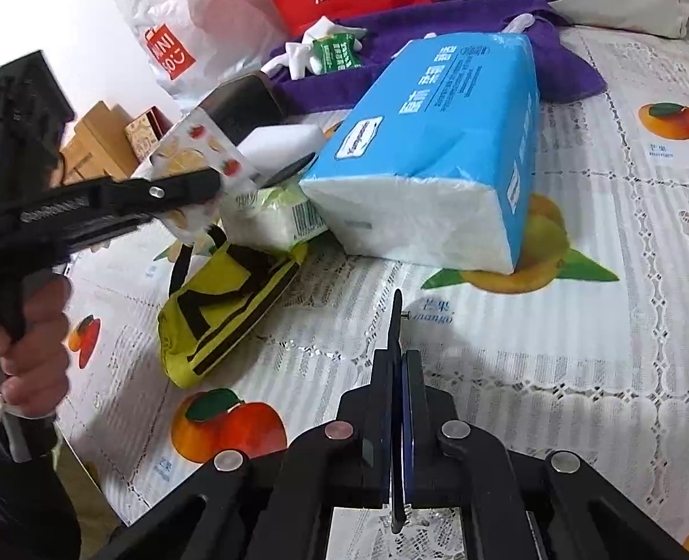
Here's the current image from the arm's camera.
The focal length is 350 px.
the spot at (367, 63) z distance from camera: 0.336m
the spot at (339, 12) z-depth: 0.406m
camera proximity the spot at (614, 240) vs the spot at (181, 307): the spot at (614, 240)
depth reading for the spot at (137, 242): 0.335m
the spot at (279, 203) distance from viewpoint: 0.152m
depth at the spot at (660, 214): 0.120m
